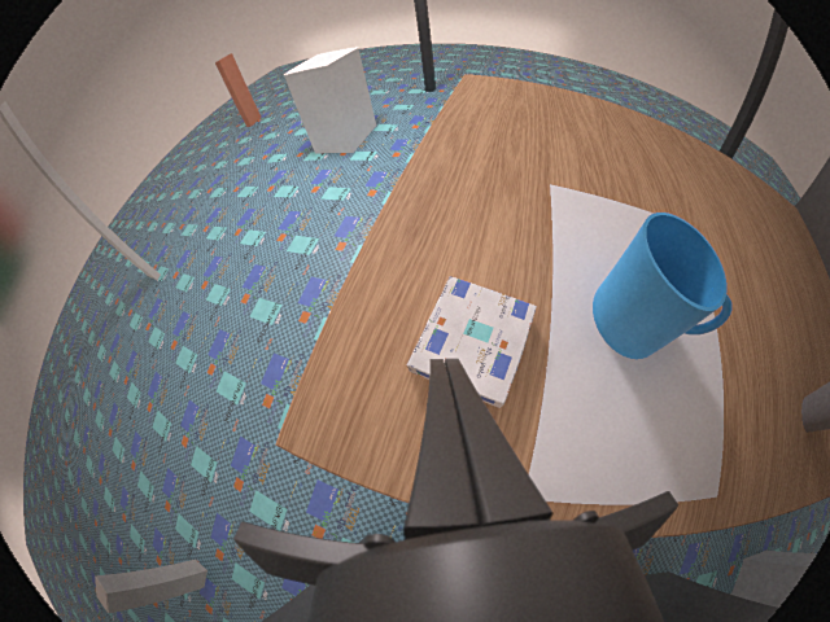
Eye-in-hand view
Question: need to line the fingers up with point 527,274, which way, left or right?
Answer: Right

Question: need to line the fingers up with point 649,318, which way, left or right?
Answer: Right

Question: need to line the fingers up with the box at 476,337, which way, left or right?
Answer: Right

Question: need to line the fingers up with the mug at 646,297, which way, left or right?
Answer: Right

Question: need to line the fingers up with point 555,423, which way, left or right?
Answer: Right

